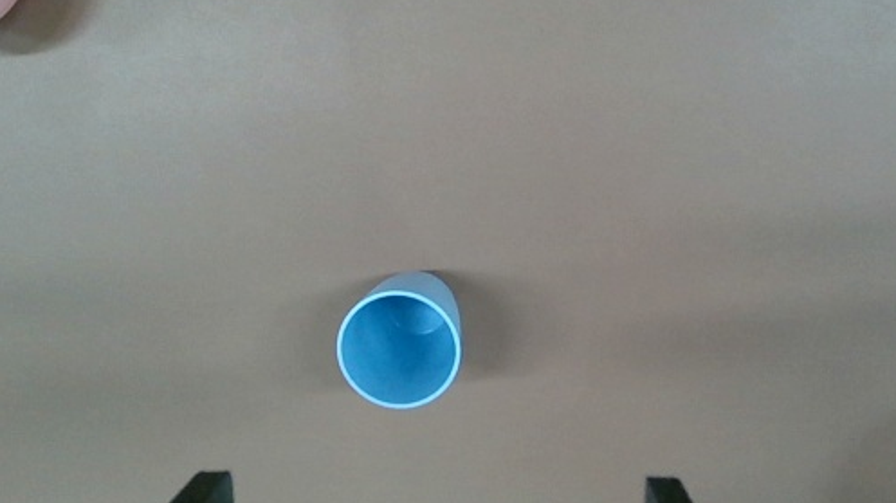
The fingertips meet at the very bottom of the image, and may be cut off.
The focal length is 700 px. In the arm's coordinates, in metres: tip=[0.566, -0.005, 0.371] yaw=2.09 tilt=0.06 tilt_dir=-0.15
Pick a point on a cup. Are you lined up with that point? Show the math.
Cup: pixel (401, 339)
Where the gripper would land: (490, 238)
Offset right in the picture ≈ -0.068 m
Offset up in the picture ≈ -0.072 m
Picture right, in the arm's axes = (cos(yaw), sin(yaw)) = (cos(2.09), sin(2.09)) = (-0.496, 0.868)
Picture up, in the arm's axes = (-sin(yaw), cos(yaw)) = (-0.868, -0.496)
Move = offset right × picture right + offset up × picture up = -0.068 × (-0.496, 0.868) + (-0.072) × (-0.868, -0.496) = (0.096, -0.023) m
New position = tip + move = (0.566, -0.005) + (0.096, -0.023) = (0.662, -0.028) m
Distance to move = √(0.096² + (-0.023)²) = 0.099 m
Lined up (within 0.02 m)? 0.099 ≥ 0.02, so no
